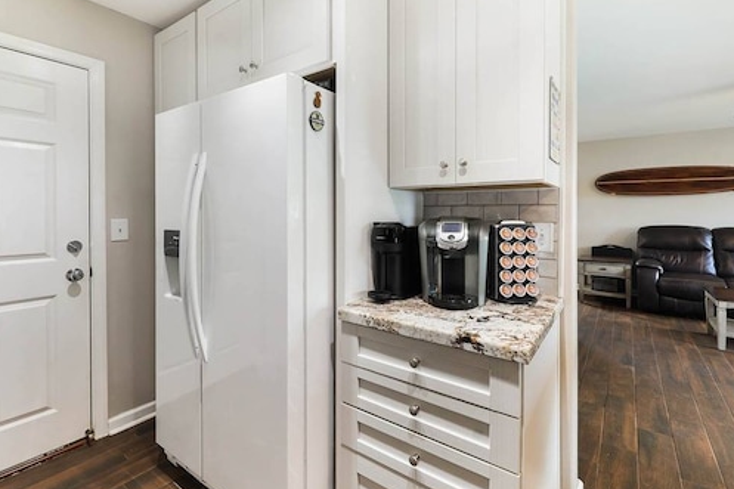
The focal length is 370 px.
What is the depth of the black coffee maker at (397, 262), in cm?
148.4
